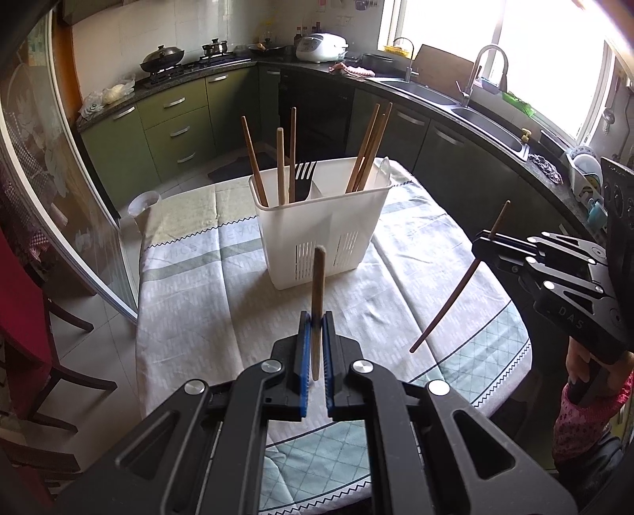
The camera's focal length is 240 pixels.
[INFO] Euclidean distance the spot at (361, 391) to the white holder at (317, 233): 20.1 cm
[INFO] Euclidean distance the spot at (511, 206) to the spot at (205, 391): 100.5 cm
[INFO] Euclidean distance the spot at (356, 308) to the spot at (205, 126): 166.7 cm
